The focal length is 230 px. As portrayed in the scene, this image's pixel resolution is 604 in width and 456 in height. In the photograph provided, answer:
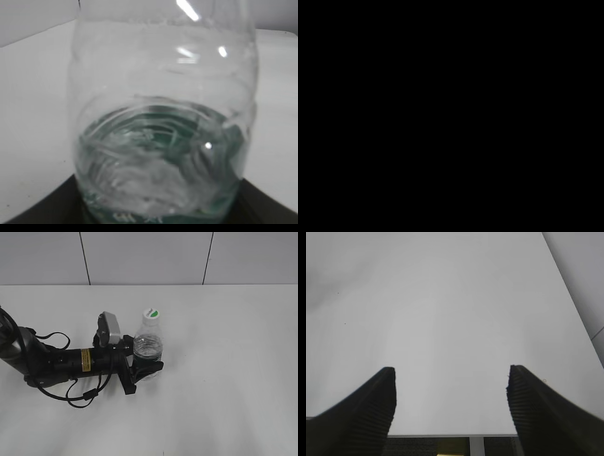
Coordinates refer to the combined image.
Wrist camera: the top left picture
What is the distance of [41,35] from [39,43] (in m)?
0.056

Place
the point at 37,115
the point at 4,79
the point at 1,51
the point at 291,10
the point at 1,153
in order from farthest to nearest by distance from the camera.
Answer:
the point at 291,10
the point at 1,51
the point at 4,79
the point at 37,115
the point at 1,153

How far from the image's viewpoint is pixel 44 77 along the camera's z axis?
1.085ft

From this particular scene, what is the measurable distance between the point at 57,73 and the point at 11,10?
207mm

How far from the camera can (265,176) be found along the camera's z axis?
7.01 inches

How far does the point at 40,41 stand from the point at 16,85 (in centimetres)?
18.8

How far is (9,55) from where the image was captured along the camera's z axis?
0.399 m

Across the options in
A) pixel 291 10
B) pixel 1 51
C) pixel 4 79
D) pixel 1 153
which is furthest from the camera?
pixel 291 10

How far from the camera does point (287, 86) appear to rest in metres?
0.307

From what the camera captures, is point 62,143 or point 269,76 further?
point 269,76

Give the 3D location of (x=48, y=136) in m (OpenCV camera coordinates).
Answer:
(-0.095, 0.031, 0.219)

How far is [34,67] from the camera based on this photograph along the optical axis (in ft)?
1.175

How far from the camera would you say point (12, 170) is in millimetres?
183

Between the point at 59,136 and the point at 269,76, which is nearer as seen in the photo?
the point at 59,136

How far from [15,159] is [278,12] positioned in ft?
1.992

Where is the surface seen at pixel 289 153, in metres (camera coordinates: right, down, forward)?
(0.121, 0.042, 0.200)

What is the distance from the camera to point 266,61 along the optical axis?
1.258 ft

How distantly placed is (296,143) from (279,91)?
0.102 meters

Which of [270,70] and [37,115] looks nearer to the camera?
[37,115]

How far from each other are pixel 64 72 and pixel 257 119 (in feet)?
0.881

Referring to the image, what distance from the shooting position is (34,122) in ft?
0.787

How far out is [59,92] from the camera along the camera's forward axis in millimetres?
293

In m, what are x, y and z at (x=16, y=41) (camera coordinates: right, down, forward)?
(-0.264, -0.126, 0.461)
